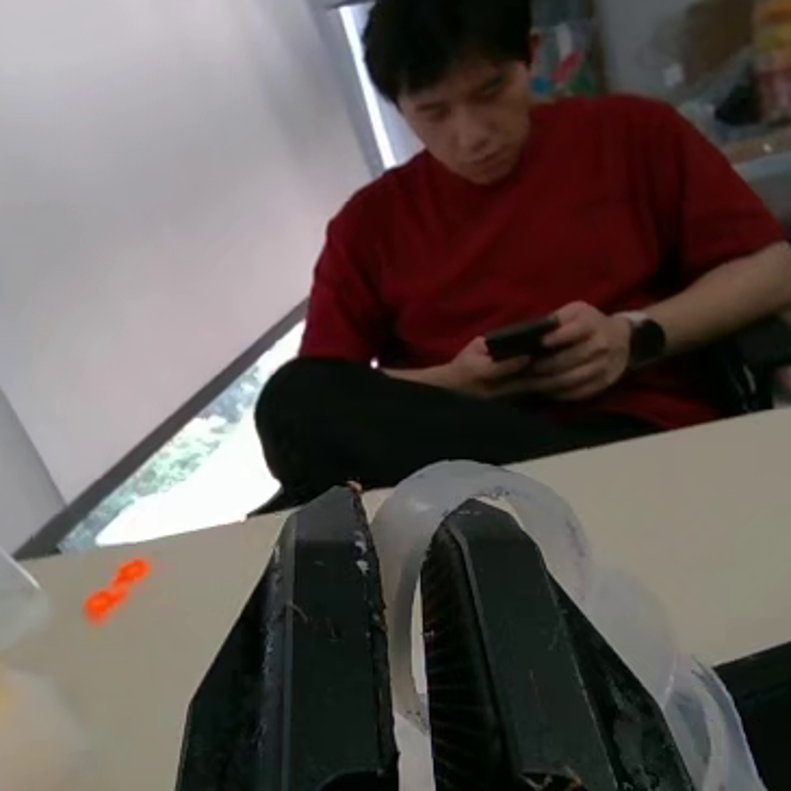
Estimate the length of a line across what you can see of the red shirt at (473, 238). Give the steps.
Actual size: about 53.0 cm
Edges: (314, 281), (733, 169)
Apparent size = sqrt((733 - 314)^2 + (281 - 169)^2) = 434 px
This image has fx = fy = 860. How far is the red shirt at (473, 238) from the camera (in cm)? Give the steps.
Distance = focal length * actual size / apparent size = 860 * 53.0 / 434 = 105.0 cm
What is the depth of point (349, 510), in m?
0.090
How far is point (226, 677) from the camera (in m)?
0.071
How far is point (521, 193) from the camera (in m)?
1.038
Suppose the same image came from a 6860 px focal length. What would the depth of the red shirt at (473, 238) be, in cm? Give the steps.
Distance = focal length * actual size / apparent size = 6860 * 53.0 / 434 = 837.7 cm
